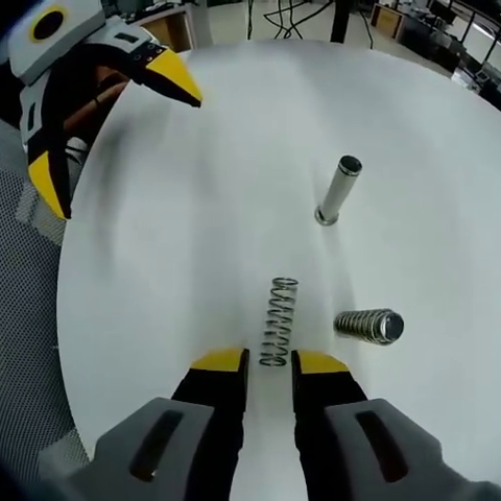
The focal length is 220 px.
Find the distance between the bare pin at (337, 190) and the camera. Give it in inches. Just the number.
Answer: 4.4
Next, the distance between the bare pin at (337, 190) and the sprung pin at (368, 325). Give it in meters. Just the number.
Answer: 0.070
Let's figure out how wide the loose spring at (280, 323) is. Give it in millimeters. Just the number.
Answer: 16
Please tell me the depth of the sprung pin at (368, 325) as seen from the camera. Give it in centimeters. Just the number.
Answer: 8.5
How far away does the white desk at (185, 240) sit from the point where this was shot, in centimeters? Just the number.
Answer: 14.7
